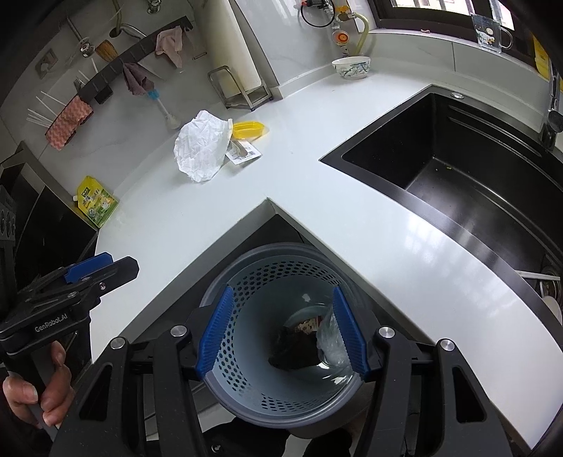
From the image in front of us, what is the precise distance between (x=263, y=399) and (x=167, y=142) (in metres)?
0.801

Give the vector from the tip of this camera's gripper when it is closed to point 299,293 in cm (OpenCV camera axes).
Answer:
(3.3, 7.6, 31.6)

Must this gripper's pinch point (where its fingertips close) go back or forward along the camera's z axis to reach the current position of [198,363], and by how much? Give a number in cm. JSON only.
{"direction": "back", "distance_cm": 6.5}

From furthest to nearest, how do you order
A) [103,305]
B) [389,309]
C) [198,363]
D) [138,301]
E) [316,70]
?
[316,70], [103,305], [138,301], [389,309], [198,363]

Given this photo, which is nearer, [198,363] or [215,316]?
[198,363]

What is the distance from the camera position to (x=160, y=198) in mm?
452

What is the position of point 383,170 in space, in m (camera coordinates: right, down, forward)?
(0.192, -0.133, 0.366)

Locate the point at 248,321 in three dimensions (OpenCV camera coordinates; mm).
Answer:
(-69, 163, 411)

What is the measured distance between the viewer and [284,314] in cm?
49.1

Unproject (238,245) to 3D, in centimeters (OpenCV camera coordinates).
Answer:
(-6.6, 0.8, 32.1)

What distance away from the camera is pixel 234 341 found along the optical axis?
368 mm

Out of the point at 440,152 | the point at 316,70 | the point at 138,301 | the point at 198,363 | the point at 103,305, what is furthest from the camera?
the point at 316,70

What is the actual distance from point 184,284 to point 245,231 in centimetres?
12.5

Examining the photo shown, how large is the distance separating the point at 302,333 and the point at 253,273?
0.673 ft

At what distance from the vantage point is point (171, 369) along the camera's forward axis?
0.055 m

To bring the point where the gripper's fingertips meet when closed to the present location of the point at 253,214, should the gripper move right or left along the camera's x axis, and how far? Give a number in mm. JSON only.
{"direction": "left", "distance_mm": 42}

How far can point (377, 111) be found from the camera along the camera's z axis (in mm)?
335

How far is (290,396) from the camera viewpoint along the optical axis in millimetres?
306

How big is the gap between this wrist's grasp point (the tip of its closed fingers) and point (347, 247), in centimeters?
10.9

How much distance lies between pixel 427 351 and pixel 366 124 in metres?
0.368

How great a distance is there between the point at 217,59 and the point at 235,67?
128mm

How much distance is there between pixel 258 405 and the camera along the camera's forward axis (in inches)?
9.58

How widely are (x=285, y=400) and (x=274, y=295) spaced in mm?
211

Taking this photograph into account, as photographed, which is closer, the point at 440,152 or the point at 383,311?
the point at 383,311

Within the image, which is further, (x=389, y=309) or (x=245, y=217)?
(x=245, y=217)

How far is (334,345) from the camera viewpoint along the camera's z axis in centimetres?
35.8

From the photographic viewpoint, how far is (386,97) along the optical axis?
361mm
